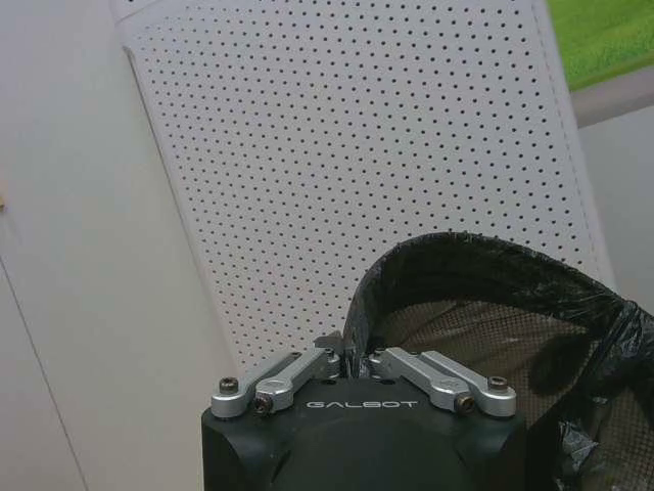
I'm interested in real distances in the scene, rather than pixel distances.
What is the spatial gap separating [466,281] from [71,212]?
0.68m

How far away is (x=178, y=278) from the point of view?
67.3 centimetres

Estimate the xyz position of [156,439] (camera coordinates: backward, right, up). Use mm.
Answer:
(-719, -310, -333)

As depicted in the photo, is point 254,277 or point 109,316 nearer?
point 254,277

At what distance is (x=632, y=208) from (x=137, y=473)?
1.17 m

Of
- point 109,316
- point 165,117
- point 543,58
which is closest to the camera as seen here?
point 543,58

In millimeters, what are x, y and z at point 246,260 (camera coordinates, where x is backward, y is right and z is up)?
(-605, -124, -9)

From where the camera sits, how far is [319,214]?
0.57 m

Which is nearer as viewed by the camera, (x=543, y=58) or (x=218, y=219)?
(x=543, y=58)

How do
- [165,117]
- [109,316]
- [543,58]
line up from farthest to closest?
[109,316], [165,117], [543,58]

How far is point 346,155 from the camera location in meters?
0.55

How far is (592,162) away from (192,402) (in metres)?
0.96

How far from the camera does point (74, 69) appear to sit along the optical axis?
646 millimetres

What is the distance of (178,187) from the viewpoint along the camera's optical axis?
617 millimetres

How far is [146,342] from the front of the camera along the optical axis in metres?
0.69

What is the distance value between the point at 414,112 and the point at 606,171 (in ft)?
2.11

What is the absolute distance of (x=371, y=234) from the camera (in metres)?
0.56

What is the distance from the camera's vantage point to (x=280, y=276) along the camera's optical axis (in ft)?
1.96

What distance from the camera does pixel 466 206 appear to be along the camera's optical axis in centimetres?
52.2

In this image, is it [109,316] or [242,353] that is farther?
[109,316]

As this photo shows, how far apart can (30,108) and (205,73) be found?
337 millimetres

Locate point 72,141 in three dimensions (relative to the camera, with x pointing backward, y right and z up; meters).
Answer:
(-0.663, -0.429, 0.188)

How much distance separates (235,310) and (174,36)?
0.41 meters
